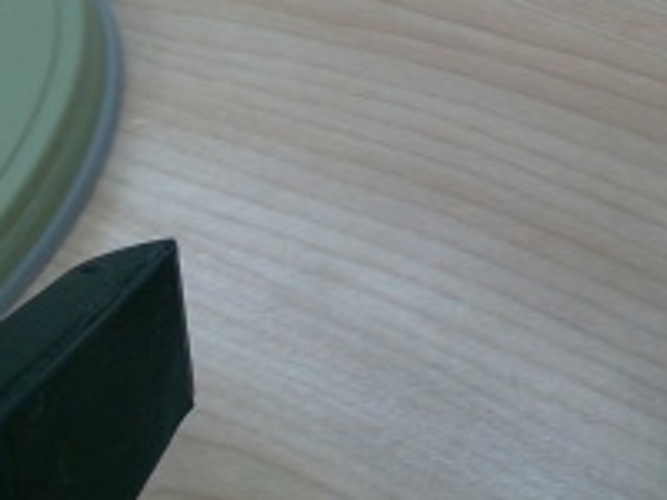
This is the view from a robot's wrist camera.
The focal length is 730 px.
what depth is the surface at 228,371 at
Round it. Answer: 13 cm
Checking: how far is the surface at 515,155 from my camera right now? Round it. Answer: 15 cm
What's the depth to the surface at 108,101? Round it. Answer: 16 cm
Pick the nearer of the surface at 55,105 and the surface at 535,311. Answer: The surface at 535,311
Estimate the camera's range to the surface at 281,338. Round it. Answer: 14 cm
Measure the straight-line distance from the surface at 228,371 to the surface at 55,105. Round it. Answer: 6 cm
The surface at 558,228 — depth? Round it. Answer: 14 cm
